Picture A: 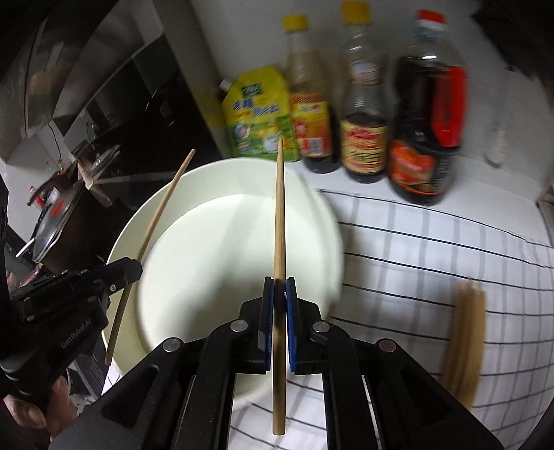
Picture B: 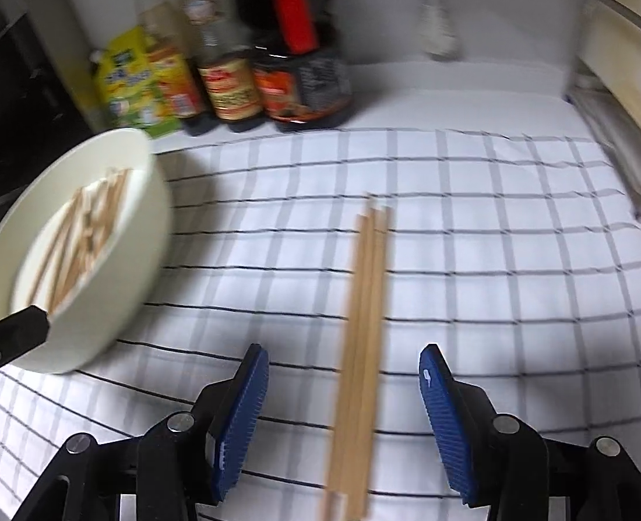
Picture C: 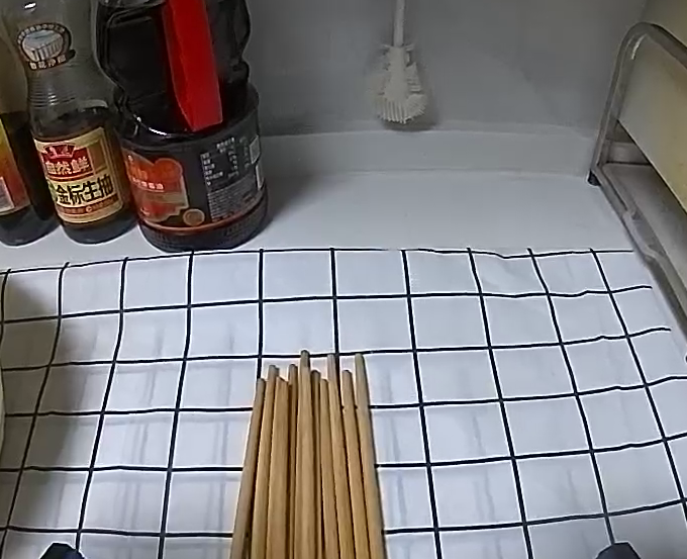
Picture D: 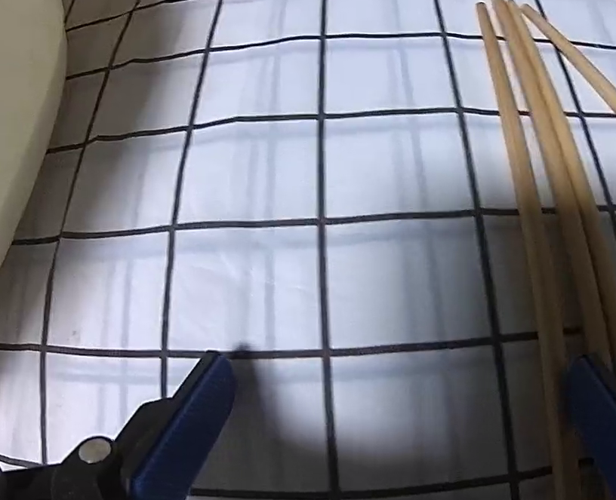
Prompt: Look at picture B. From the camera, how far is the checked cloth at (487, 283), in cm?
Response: 23.8

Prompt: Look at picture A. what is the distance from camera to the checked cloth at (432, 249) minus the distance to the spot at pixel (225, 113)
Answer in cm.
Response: -12.5

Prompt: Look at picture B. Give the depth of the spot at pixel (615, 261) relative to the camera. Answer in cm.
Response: 20.8

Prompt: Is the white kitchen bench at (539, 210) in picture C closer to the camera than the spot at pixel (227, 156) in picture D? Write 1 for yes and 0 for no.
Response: 0

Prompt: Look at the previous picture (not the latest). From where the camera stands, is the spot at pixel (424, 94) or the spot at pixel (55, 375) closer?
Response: spot at pixel (55, 375)

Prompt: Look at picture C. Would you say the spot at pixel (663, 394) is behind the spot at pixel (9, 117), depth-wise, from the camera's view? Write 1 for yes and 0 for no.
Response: 0

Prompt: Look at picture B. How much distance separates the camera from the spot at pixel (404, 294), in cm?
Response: 24.9

